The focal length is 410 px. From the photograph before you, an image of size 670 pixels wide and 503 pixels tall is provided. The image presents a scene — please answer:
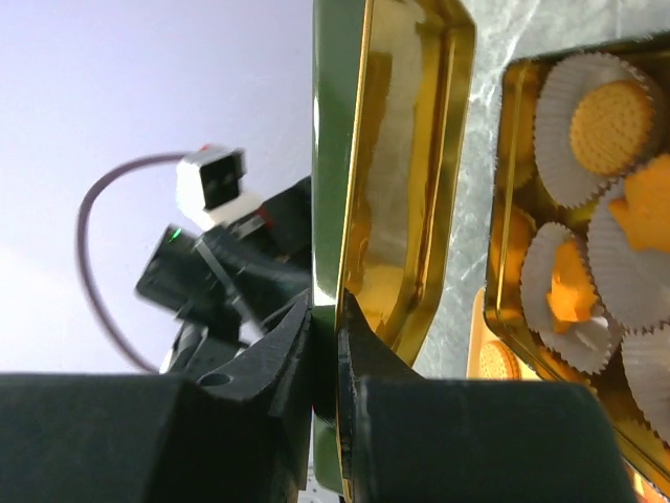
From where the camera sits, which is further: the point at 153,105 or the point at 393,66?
the point at 153,105

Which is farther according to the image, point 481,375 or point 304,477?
point 481,375

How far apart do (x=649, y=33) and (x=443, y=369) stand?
0.40m

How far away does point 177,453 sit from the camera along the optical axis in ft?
0.10

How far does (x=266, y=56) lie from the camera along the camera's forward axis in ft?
2.04

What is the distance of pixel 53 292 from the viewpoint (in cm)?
70.4

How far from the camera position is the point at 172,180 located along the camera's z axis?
66.7 centimetres

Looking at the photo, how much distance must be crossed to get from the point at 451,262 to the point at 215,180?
0.27 metres

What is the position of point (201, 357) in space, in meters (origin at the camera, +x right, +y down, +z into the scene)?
(-0.133, 0.103, 0.387)

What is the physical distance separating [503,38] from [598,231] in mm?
189

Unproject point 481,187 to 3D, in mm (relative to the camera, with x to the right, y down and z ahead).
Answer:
(128, -57, 381)

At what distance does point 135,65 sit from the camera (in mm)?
595

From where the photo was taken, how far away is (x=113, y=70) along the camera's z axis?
1.946 ft

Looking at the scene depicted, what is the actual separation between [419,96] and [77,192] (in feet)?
2.15

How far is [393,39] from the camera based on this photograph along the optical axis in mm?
149

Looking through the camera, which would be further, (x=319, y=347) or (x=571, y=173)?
(x=571, y=173)

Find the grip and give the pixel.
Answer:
(283, 383)

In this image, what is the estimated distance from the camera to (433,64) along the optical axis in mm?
183
